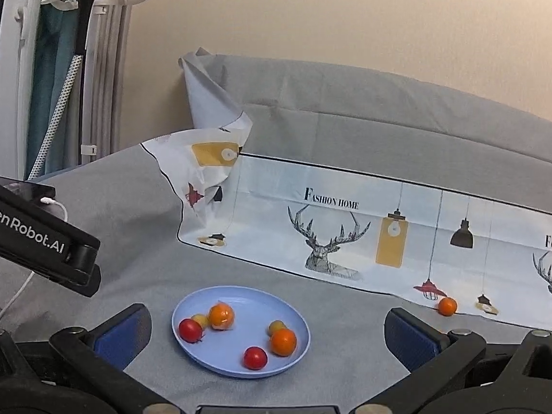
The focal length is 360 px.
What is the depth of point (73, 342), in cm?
8.0
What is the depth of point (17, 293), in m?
0.328
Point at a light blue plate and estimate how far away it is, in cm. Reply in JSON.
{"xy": [296, 357], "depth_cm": 46.3}
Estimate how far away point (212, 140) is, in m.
0.798
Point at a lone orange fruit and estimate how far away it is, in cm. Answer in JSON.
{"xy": [446, 306], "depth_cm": 61.2}
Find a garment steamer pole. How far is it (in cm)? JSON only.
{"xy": [80, 47], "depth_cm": 76.0}
